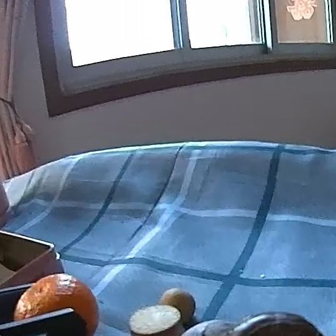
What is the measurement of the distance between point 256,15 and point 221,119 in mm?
646

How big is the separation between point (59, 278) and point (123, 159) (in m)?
0.37

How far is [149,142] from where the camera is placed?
5.060ft

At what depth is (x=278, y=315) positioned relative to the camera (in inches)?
4.12

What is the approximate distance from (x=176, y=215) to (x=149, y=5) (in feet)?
4.50

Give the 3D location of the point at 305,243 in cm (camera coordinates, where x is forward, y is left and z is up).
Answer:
(31.9, -12.3, -6.7)

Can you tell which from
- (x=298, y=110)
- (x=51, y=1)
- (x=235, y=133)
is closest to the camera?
(x=51, y=1)

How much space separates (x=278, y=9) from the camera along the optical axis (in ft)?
6.42

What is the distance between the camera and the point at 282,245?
0.33m

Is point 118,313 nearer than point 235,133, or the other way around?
point 118,313

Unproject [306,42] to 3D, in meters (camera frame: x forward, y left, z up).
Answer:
(2.047, -0.762, 0.763)

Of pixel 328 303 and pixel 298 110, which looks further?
pixel 298 110

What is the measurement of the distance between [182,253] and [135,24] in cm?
138.4

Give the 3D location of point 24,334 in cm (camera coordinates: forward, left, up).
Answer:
(14.4, 6.6, -6.6)

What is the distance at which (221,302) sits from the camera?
26.6 cm

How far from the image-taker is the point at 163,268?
0.32 metres

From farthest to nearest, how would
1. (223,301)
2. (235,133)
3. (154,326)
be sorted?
(235,133)
(223,301)
(154,326)

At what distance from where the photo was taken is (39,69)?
1258 millimetres

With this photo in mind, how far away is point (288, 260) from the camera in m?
0.30

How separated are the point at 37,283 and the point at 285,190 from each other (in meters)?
0.29

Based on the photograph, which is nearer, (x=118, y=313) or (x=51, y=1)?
(x=118, y=313)

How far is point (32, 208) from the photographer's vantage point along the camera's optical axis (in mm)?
553

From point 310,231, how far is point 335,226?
1.04 inches
